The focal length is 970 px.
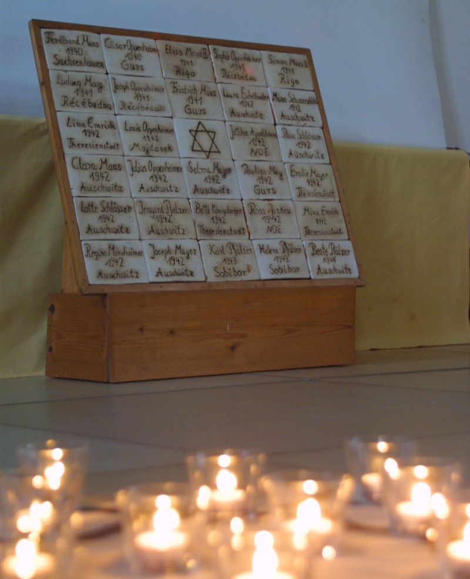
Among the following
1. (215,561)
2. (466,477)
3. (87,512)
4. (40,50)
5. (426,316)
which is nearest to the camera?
(215,561)

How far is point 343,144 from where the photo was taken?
319cm

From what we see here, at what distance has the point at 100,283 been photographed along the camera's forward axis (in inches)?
91.7

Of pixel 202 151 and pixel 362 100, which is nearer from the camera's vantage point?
pixel 202 151

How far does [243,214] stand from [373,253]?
0.80m

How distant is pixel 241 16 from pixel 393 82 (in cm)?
68

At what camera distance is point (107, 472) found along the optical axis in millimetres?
1296

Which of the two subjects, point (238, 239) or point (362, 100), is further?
point (362, 100)

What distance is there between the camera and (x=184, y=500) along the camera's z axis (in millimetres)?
833

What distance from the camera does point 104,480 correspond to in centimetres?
124

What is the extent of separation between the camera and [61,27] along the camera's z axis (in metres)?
2.52

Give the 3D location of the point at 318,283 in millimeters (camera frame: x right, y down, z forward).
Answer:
(231, -15, 2670)

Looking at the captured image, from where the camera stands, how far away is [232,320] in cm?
252

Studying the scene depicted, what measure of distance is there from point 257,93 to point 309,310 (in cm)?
65

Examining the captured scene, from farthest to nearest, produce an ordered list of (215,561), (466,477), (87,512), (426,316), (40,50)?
1. (426,316)
2. (40,50)
3. (466,477)
4. (87,512)
5. (215,561)

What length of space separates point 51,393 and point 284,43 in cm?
178

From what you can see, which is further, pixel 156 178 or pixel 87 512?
pixel 156 178

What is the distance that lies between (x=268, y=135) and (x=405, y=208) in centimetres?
80

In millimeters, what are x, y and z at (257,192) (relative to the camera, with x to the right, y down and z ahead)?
(61, -269, 2680)

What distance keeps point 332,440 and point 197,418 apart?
1.07 ft

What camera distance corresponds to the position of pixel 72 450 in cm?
107

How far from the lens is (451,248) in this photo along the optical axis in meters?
3.49

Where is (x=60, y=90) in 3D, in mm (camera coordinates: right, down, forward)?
(-445, -506, 2467)
